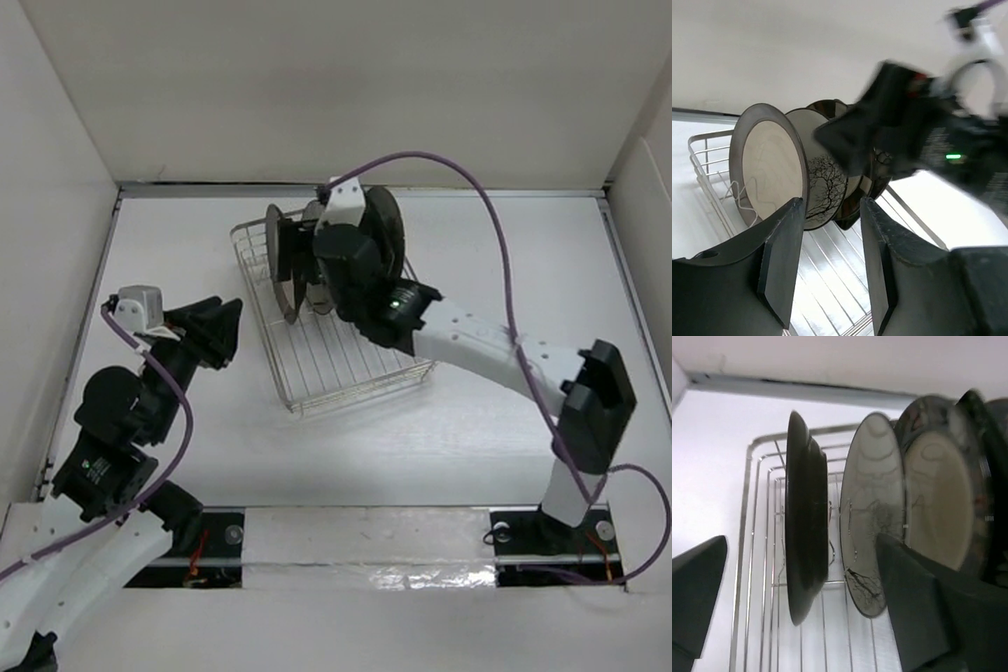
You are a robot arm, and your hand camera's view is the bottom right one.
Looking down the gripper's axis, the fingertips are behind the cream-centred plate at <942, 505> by 0.086 m.
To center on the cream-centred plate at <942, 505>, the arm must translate right.
